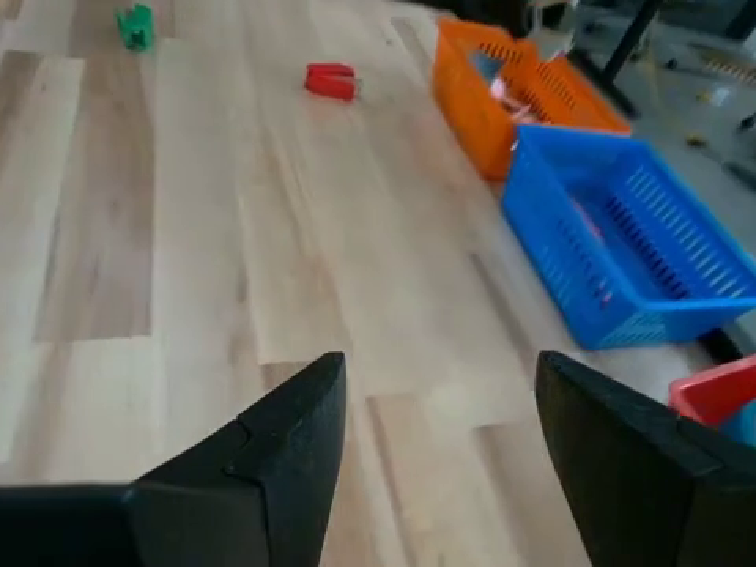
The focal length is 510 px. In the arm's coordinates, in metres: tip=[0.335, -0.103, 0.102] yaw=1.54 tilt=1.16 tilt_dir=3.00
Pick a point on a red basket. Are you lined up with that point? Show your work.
Red basket: at (711, 394)
Going straight down, the gripper lands at: (352, 548)
Error right in the picture ≈ 0.155 m
Error up in the picture ≈ 0.066 m
Picture right, in the arm's axes = (cos(yaw), sin(yaw)) = (cos(1.54), sin(1.54)) = (0.031, 1.000)
Picture up, in the arm's axes = (-sin(yaw), cos(yaw)) = (-1.000, 0.031)
Move = error right * picture right + error up * picture up = 0.155 * (0.031, 1.000) + 0.066 * (-1.000, 0.031) = (-0.061, 0.157) m
New position = tip + move = (0.335, -0.103) + (-0.061, 0.157) = (0.274, 0.054) m
Distance to move = sqrt((-0.061)^2 + 0.157^2) = 0.168 m
Lined up (within 0.02 m)? 0.168 >= 0.02, so no
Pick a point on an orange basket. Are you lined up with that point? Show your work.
Orange basket: at (545, 85)
Going straight down, the gripper lands at: (352, 548)
Error right in the picture ≈ 0.139 m
Error up in the picture ≈ 0.383 m
Picture right, in the arm's axes = (cos(yaw), sin(yaw)) = (cos(1.54), sin(1.54)) = (0.031, 1.000)
Picture up, in the arm's axes = (-sin(yaw), cos(yaw)) = (-1.000, 0.031)
Move = error right * picture right + error up * picture up = 0.139 * (0.031, 1.000) + 0.383 * (-1.000, 0.031) = (-0.379, 0.151) m
New position = tip + move = (0.335, -0.103) + (-0.379, 0.151) = (-0.044, 0.048) m
Distance to move = sqrt((-0.379)^2 + 0.151^2) = 0.408 m
Lined up (within 0.02 m)? 0.408 >= 0.02, so no
